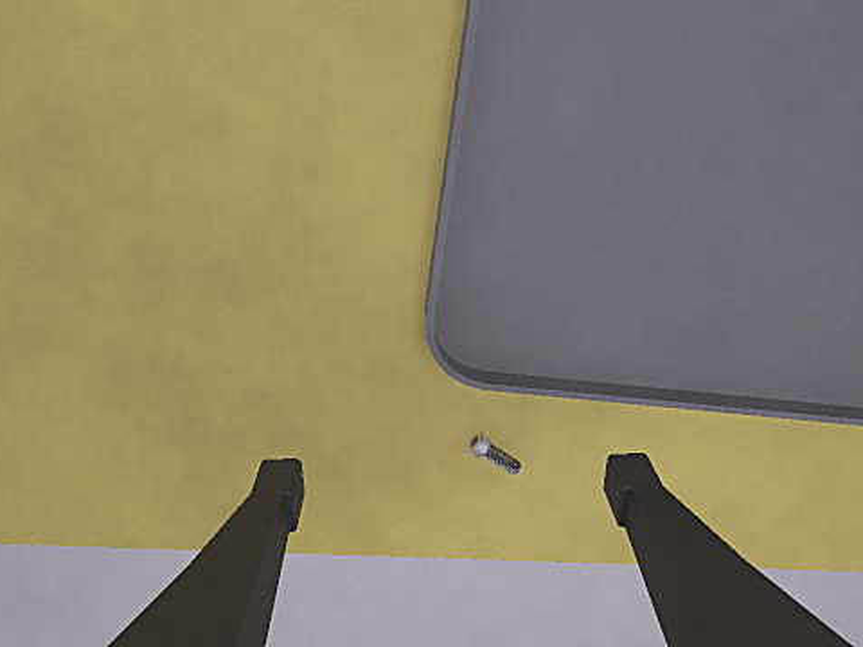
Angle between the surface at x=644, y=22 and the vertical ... 90°
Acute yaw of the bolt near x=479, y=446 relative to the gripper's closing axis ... 38°
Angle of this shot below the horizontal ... 66°
